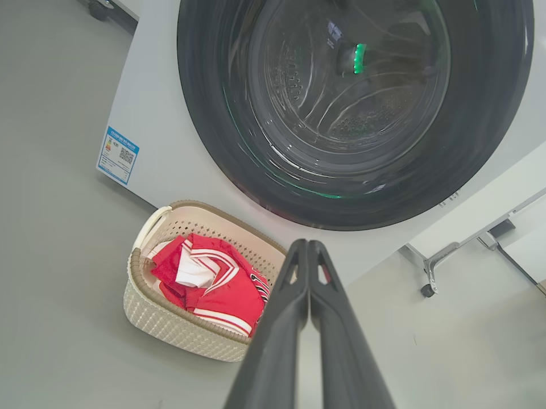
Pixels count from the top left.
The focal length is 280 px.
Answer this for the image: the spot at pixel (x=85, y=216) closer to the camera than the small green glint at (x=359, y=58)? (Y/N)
N

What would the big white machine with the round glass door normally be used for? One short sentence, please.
It is normally used for doing laundry.

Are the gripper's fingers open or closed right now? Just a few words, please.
Closed, or very nearly so

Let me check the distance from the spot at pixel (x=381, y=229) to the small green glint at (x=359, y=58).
Around 29.8 cm.

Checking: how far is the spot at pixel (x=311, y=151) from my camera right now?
Maybe 50.3 cm.

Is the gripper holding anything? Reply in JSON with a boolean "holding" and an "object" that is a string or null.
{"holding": false, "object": null}

